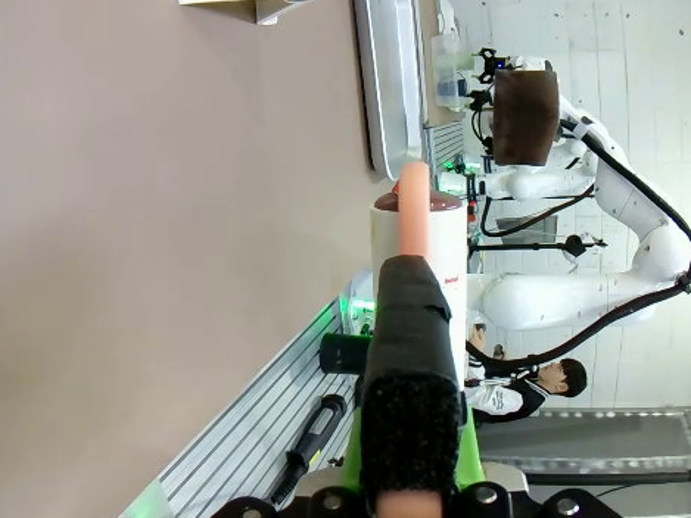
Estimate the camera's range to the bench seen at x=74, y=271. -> 29.4 centimetres
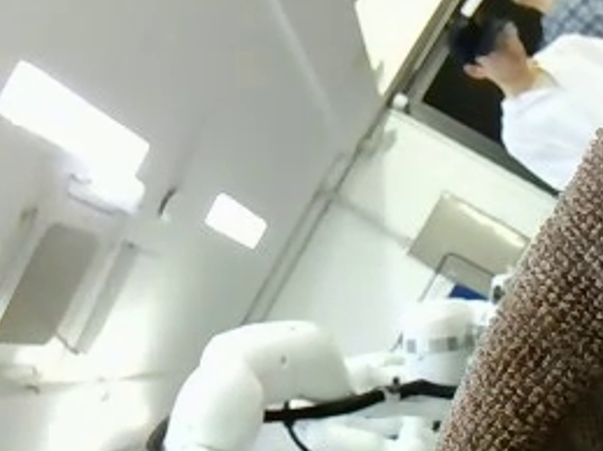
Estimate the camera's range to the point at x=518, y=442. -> 10.8 centimetres
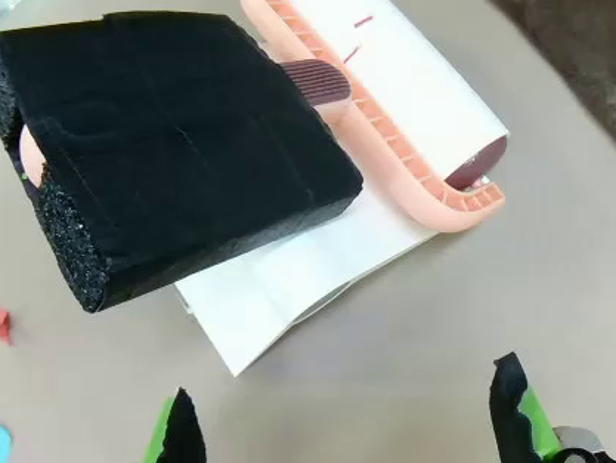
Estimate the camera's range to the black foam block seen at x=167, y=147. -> 12.5 centimetres
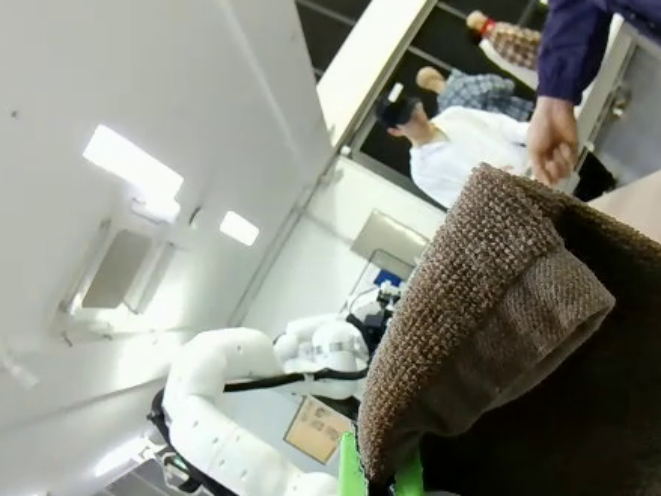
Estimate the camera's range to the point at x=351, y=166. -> 605.0 centimetres
